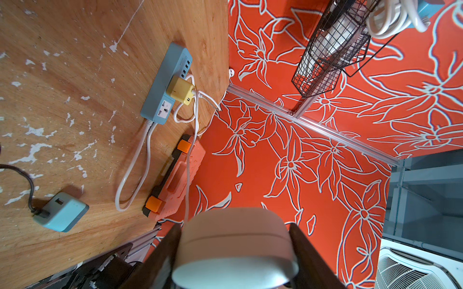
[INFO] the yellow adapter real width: 5.1 centimetres
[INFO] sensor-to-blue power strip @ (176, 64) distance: 32.9 centimetres
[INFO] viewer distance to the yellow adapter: 32.3 centimetres
